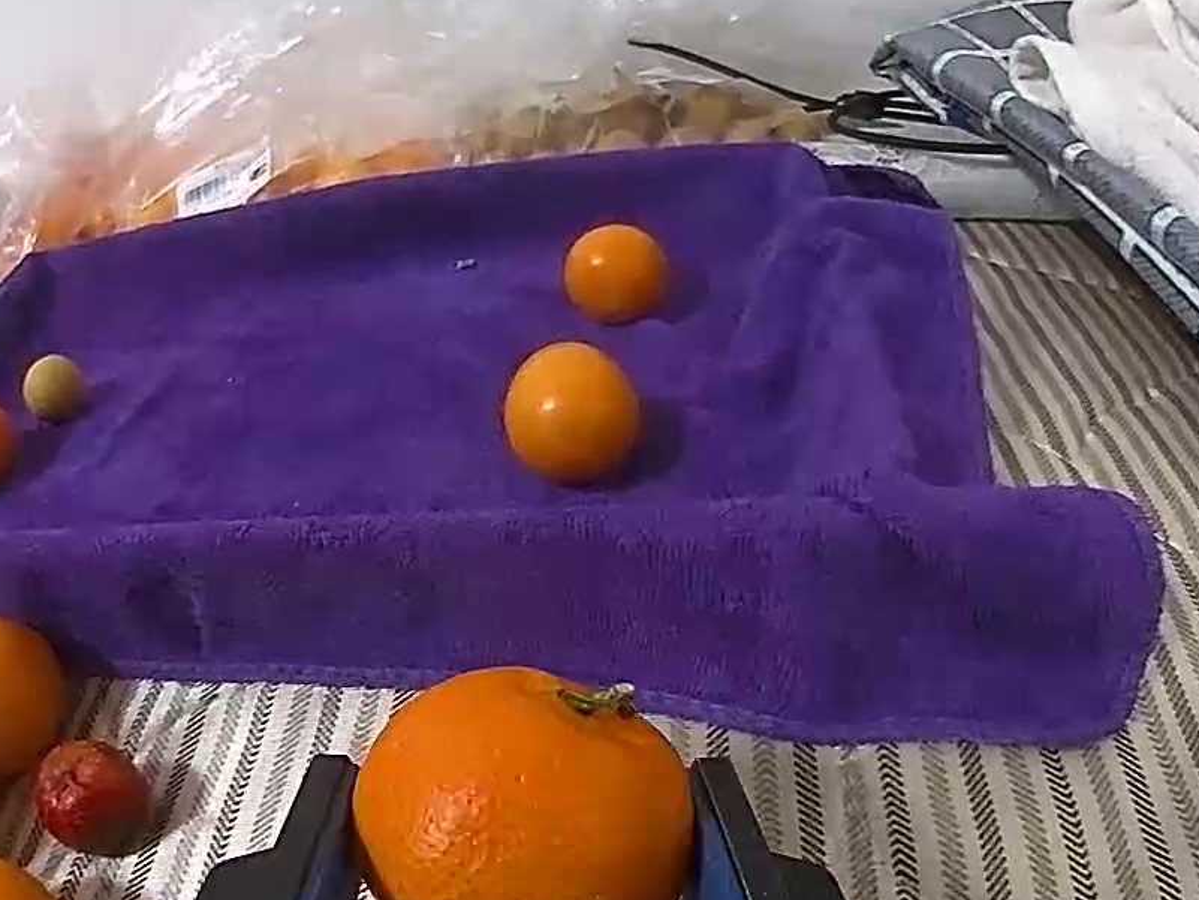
To grasp the small orange fruit at <574, 415>, what opening width is needed (millimeters)? Tell me briefly. The small orange fruit at <574, 415>: about 33 mm.
dist the small orange fruit at <574, 415> to the white towel at <1156, 77> (millimeters)? Tell me briefly. 222 mm or so.
Quick one: depth of the small orange fruit at <574, 415> (millimeters)? Tell me briefly. The small orange fruit at <574, 415> sits about 206 mm away.
